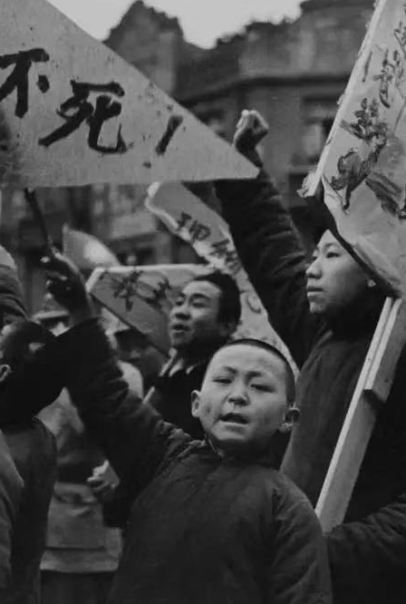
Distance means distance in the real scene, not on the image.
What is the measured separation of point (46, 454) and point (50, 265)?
1.72 ft

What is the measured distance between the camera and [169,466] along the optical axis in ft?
9.10

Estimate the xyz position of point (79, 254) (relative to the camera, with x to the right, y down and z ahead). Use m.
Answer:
(-0.49, -0.19, 5.10)

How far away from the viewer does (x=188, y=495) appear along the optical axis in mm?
2682

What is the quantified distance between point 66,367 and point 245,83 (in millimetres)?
12665

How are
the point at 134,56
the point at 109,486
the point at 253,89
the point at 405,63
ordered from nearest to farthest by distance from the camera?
the point at 405,63, the point at 109,486, the point at 253,89, the point at 134,56

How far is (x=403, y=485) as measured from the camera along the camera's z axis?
9.85ft

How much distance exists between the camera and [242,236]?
3602 millimetres

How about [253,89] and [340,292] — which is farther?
[253,89]

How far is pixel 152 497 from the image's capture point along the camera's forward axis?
2.72 m

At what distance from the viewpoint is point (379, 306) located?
3198 millimetres

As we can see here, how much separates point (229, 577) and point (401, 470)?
2.11 feet

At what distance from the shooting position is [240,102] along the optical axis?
14848 millimetres

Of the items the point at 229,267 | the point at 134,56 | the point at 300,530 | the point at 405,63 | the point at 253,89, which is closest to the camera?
the point at 300,530

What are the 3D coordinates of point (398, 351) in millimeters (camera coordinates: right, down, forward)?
(454, 115, 3012)

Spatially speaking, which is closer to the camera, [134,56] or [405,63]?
[405,63]

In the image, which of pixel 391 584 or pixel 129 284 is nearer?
pixel 391 584

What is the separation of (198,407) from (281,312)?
78 centimetres

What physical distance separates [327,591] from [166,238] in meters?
16.2

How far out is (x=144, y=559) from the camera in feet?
8.60

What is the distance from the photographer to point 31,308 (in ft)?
56.1

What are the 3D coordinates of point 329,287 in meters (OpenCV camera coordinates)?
(0.31, -0.03, 3.17)

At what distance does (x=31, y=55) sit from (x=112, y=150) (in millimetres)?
293
